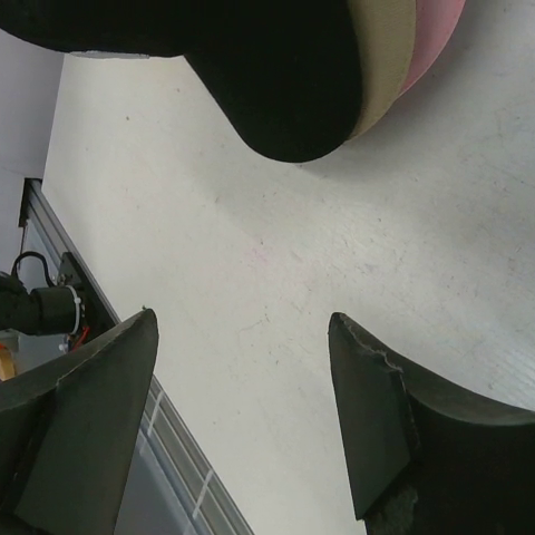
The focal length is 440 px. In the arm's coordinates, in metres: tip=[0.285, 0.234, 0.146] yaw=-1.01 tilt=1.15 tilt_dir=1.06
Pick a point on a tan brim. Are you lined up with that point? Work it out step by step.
Tan brim: pixel (385, 22)
Where the gripper would land if lowered vertically: (425, 312)
Gap right in the picture ≈ 0.030 m, ignoring height (the point only appears left of the landing spot because of the viewpoint)
Gap up in the picture ≈ 0.112 m
Picture right, in the arm's axes = (cos(yaw), sin(yaw)) = (cos(-1.01), sin(-1.01)) = (0.532, -0.847)
Picture up, in the arm's axes = (-sin(yaw), cos(yaw)) = (0.847, 0.532)
Move = gap right × picture right + gap up × picture up = 0.030 × (0.532, -0.847) + 0.112 × (0.847, 0.532) = (0.111, 0.034) m
New position = tip + move = (0.285, 0.234) + (0.111, 0.034) = (0.396, 0.268) m
Length of the move = √(0.111² + 0.034²) = 0.116 m
Lined up (within 0.02 m)? 0.116 ≥ 0.02, so no
